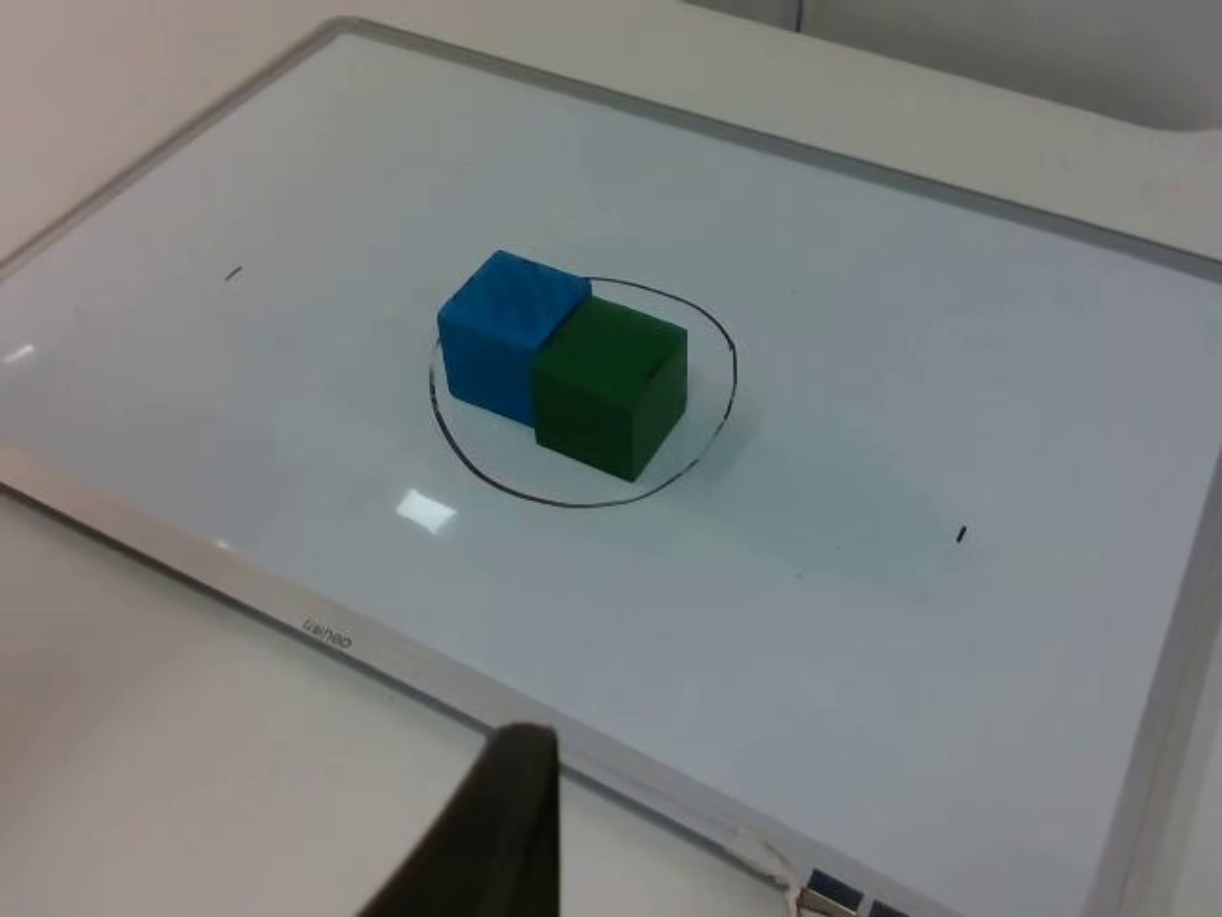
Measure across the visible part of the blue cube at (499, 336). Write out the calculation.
Real size ≈ 6.7 cm
Edges: (470, 401), (534, 262)
Size in pixels = √((534 − 470)² + (401 − 262)²) = 153 px
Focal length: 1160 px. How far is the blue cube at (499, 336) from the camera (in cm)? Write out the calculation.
Distance = focal length × real size / size in pixels = 1160 × 6.7 / 153 = 50.8 cm
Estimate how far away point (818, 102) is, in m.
0.695
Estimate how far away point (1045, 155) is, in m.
0.656
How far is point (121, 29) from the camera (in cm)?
76.6
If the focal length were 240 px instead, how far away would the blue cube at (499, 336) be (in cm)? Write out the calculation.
Distance = focal length × real size / size in pixels = 240 × 6.7 / 153 = 10.5 cm
